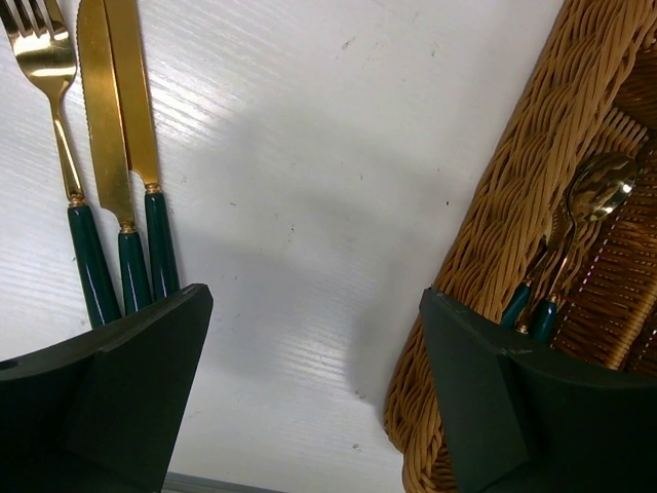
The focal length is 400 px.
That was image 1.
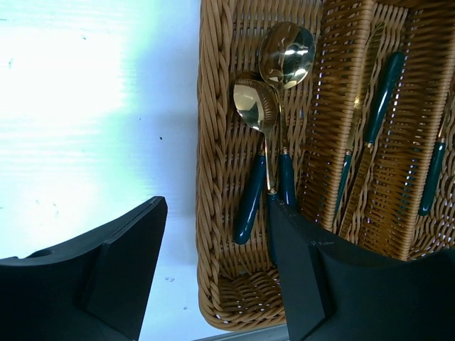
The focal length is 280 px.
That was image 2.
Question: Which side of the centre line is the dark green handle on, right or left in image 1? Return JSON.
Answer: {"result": "left"}

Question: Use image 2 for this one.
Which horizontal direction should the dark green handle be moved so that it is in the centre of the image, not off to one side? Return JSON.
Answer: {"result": "left"}

